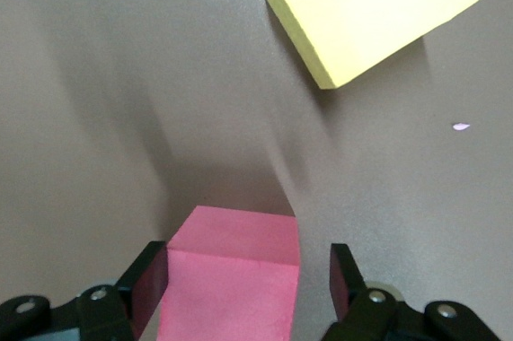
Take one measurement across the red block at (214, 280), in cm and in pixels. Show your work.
True span ≈ 5.5 cm
Edges: (167, 275), (296, 289)
Apparent span = √((296 − 167)² + (289 − 275)²) = 130 px
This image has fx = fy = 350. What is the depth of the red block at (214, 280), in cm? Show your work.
Depth = focal length × true span ÷ apparent span = 350 × 5.5 ÷ 130 = 14.8 cm
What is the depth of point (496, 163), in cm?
19.5
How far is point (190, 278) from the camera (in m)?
0.148
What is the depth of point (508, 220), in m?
0.199
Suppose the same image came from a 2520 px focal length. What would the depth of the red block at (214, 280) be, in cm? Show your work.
Depth = focal length × true span ÷ apparent span = 2520 × 5.5 ÷ 130 = 106.6 cm
